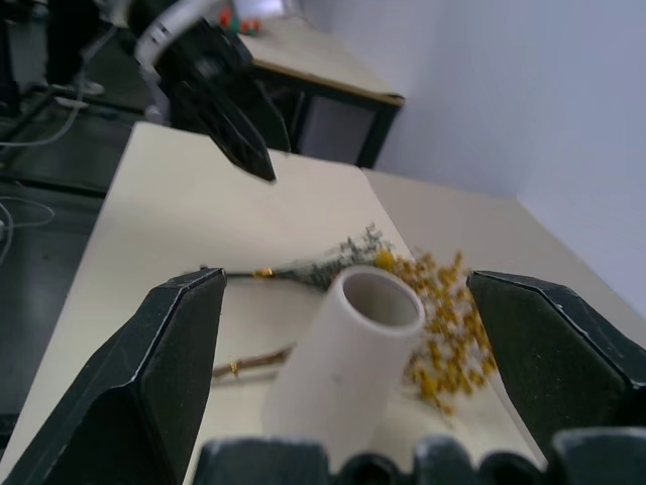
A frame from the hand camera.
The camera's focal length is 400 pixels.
Is the distance from the camera to the spot at pixel (349, 389) smaller than the distance from the camera to the spot at pixel (556, 249)? Answer yes or no.
Yes
Is the distance from the camera to the tall vase near (347, 355) smaller than the distance from the camera to the spot at pixel (636, 422)? Answer yes or no.
No
Is the distance from the camera to the spot at pixel (180, 410) smaller than the distance from the camera to the spot at pixel (228, 57)? Answer yes or no.
Yes
